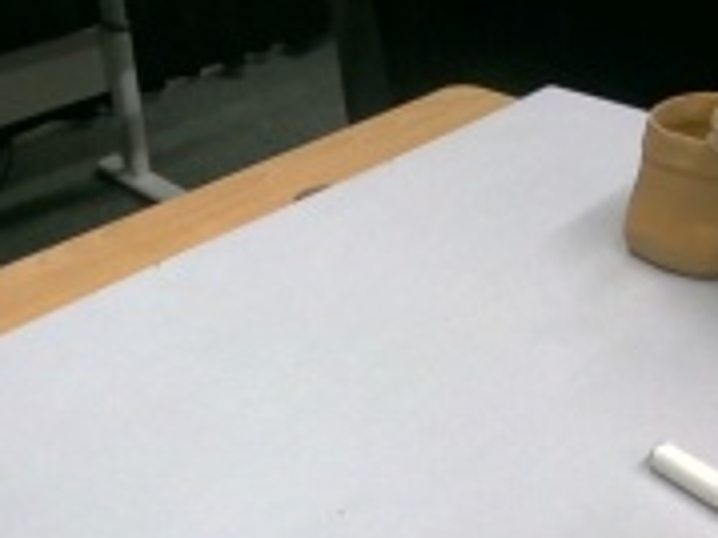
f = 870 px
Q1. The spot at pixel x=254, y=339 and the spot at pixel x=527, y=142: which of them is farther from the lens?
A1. the spot at pixel x=527, y=142

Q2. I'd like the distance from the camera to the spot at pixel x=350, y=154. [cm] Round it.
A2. 68cm

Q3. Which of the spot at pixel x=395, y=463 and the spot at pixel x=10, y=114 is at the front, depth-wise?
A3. the spot at pixel x=395, y=463

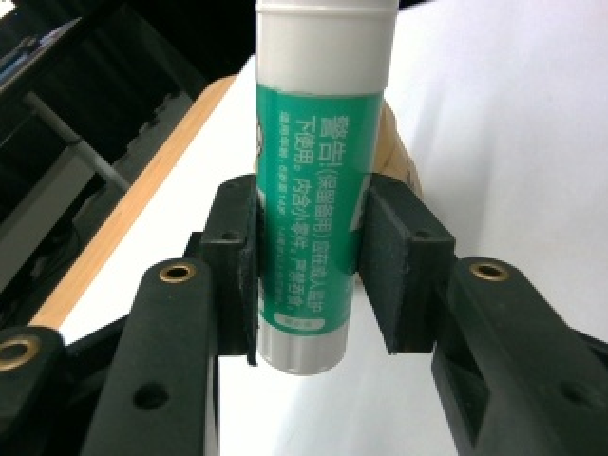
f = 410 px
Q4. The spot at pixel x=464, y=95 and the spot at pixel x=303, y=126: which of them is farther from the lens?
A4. the spot at pixel x=464, y=95

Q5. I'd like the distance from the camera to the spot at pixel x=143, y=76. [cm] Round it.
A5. 242cm

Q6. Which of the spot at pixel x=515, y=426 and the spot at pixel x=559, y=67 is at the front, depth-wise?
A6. the spot at pixel x=515, y=426

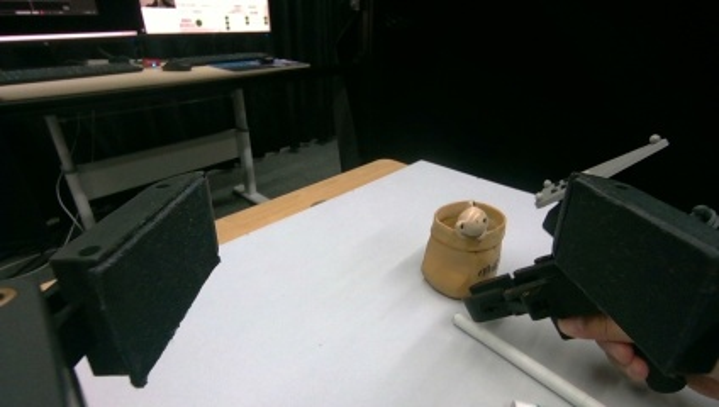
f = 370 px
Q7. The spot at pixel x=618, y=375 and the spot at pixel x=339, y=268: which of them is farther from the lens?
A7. the spot at pixel x=339, y=268

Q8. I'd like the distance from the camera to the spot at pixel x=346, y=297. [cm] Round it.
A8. 38cm

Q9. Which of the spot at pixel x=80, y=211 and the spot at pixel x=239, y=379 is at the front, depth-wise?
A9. the spot at pixel x=239, y=379

